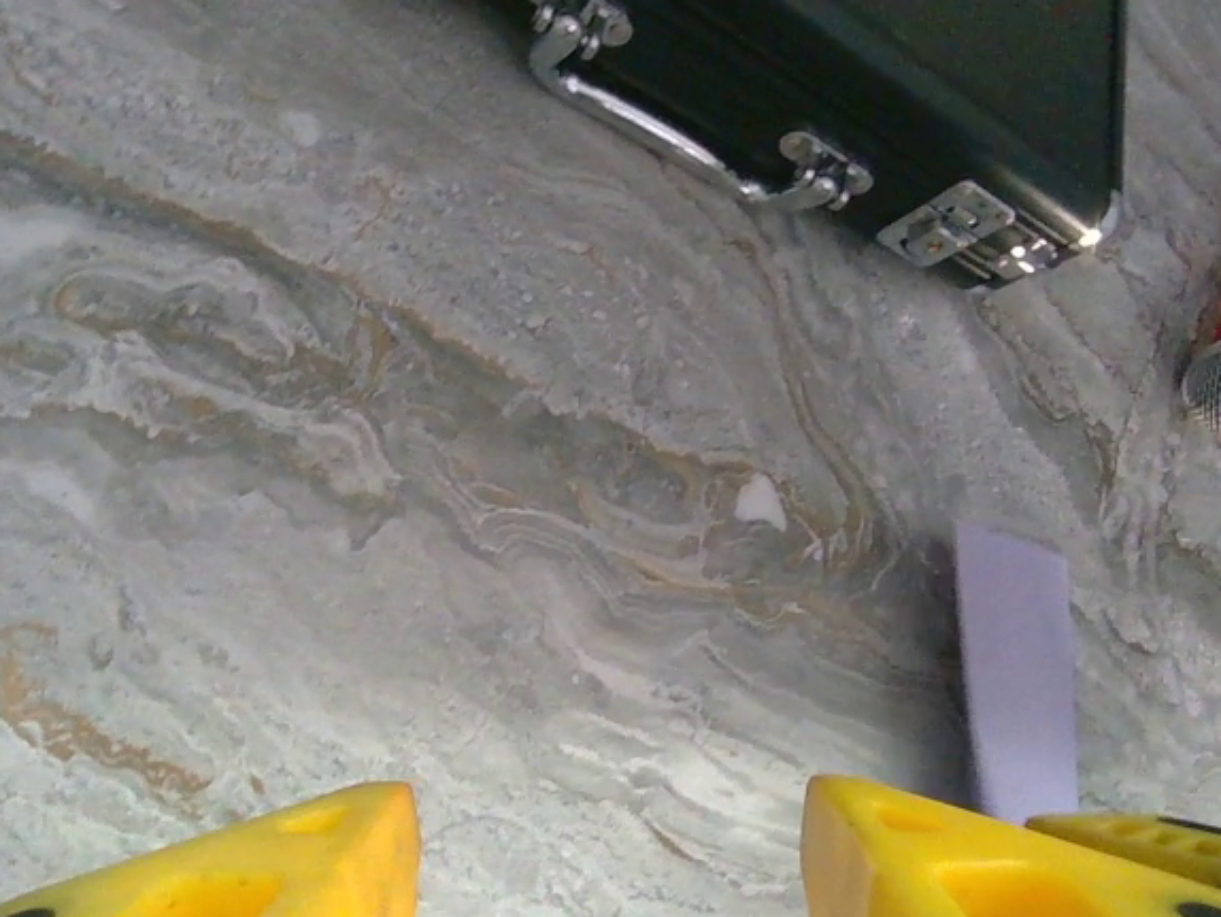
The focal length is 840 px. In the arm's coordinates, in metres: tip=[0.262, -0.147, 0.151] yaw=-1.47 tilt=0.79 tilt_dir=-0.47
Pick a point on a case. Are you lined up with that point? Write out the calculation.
Case: at (926, 107)
Going straight down, the gripper lands at: (349, 741)
Offset right in the picture ≈ 0.145 m
Offset up in the picture ≈ 0.184 m
Picture right, in the arm's axes = (cos(yaw), sin(yaw)) = (cos(-1.47), sin(-1.47)) = (0.101, -0.995)
Picture up, in the arm's axes = (-sin(yaw), cos(yaw)) = (0.995, 0.101)
Move = offset right · picture right + offset up · picture up = 0.145 · (0.101, -0.995) + 0.184 · (0.995, 0.101) = (0.198, -0.126) m
New position = tip + move = (0.262, -0.147) + (0.198, -0.126) = (0.460, -0.273) m
Length of the move = √(0.198² + (-0.126)²) = 0.235 m
Lined up (within 0.02 m)? 0.235 ≥ 0.02, so no
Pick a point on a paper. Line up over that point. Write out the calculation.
Paper: at (1017, 671)
Going straight down, the gripper lands at: (349, 741)
Offset right in the picture ≈ 0.256 m
Offset up in the picture ≈ 0.018 m
Picture right, in the arm's axes = (cos(yaw), sin(yaw)) = (cos(-1.47), sin(-1.47)) = (0.101, -0.995)
Picture up, in the arm's axes = (-sin(yaw), cos(yaw)) = (0.995, 0.101)
Move = offset right · picture right + offset up · picture up = 0.256 · (0.101, -0.995) + 0.018 · (0.995, 0.101) = (0.044, -0.253) m
New position = tip + move = (0.262, -0.147) + (0.044, -0.253) = (0.306, -0.400) m
Length of the move = √(0.044² + (-0.253)²) = 0.257 m
Lined up already (within 0.02 m)? 0.257 ≥ 0.02, so no
